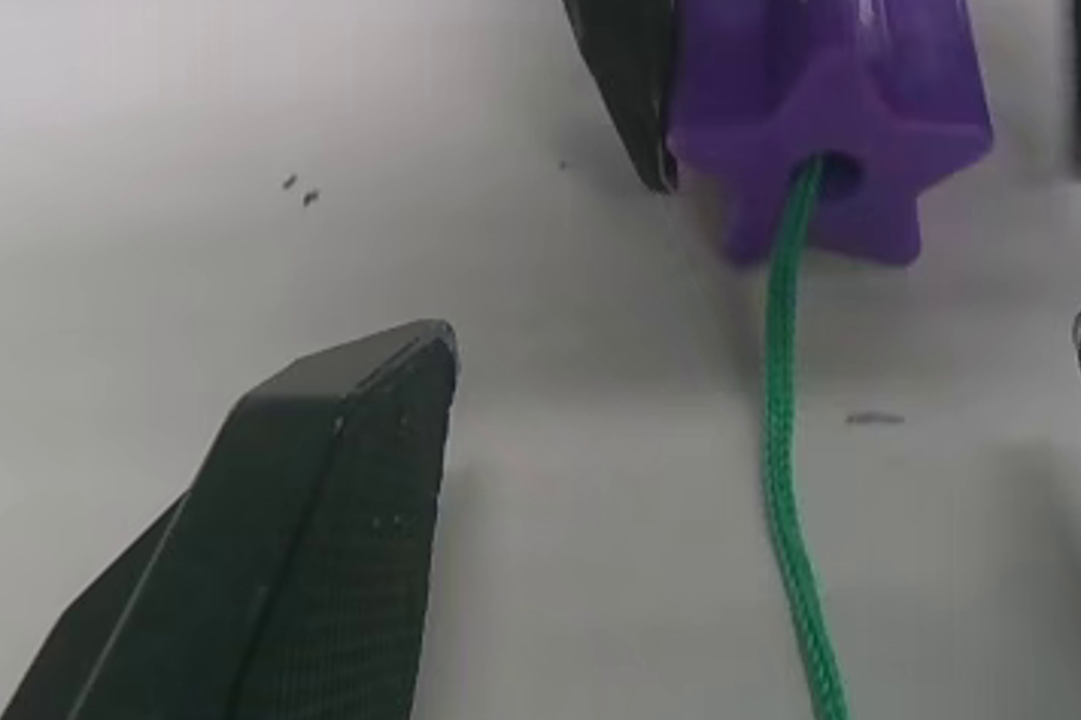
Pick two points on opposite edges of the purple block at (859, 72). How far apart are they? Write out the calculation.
Physical size ≈ 3.0 cm
Endpoints: (678, 72), (979, 72)
Size in the image = 979 - 678 = 301 px
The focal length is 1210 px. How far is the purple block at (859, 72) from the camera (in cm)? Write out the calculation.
Depth = focal length × physical size / size in the image = 1210 × 3.0 / 301 = 12.1 cm
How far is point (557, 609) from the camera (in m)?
0.11
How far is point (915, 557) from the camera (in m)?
0.11
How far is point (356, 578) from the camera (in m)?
0.07
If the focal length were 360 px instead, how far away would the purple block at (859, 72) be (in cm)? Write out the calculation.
Depth = focal length × physical size / size in the image = 360 × 3.0 / 301 = 3.6 cm
